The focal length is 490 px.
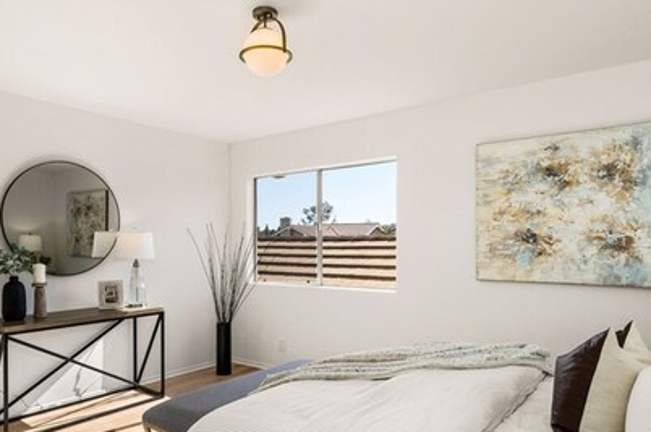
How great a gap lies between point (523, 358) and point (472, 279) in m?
1.38

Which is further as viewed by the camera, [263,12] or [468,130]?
[468,130]

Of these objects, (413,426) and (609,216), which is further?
(609,216)

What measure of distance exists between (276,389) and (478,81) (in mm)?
2539

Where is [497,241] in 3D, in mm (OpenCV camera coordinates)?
(1248, 198, 3594)

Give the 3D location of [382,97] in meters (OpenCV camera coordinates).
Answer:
(0.43, -0.89, 3.84)

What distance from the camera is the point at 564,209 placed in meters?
3.35

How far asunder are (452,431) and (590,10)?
214cm

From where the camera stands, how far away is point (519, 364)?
2.31 m

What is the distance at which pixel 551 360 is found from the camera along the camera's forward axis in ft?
9.77

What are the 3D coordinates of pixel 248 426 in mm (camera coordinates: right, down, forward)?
(-274, 750, 1676)

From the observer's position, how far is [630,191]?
3116mm

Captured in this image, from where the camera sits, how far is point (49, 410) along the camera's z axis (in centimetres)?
361

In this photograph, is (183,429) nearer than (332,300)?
Yes

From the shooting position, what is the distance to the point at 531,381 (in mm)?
2194

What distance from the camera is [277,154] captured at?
5.00 meters

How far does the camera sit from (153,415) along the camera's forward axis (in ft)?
7.48

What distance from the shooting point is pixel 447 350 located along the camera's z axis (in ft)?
8.18

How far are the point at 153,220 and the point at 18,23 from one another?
2.27 metres

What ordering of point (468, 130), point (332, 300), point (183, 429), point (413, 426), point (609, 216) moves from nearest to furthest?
1. point (413, 426)
2. point (183, 429)
3. point (609, 216)
4. point (468, 130)
5. point (332, 300)

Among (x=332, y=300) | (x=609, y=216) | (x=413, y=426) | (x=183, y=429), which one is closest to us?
(x=413, y=426)

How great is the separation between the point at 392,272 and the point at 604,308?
1643 mm

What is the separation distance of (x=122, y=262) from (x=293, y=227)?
1.70 metres
